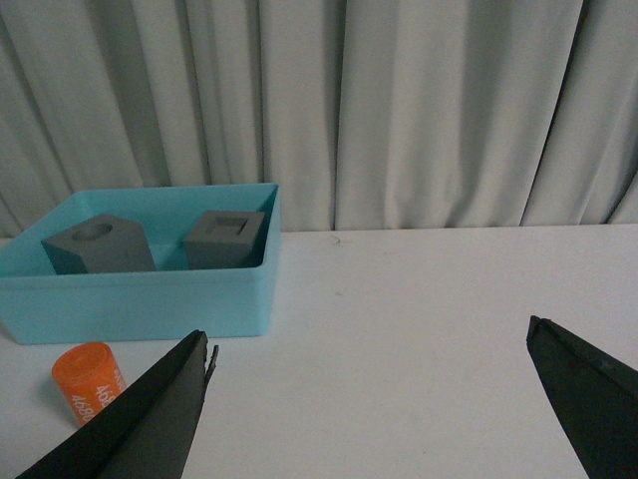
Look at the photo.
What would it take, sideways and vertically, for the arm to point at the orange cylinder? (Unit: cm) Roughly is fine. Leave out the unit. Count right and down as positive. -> -20, +19
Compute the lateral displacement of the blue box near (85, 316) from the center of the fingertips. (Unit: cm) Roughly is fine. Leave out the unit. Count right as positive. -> -28
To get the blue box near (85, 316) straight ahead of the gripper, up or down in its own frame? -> down
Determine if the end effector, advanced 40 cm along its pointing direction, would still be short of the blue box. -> no
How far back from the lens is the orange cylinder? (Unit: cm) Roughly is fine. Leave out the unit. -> 33
